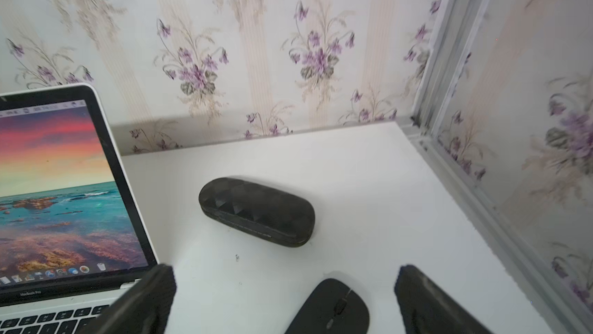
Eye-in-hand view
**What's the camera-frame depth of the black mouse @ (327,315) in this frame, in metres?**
0.214 metres

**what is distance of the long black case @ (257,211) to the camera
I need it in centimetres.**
28.4 centimetres

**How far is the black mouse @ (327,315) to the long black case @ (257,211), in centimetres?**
12.2 centimetres

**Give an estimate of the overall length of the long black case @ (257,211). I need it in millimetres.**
154 millimetres

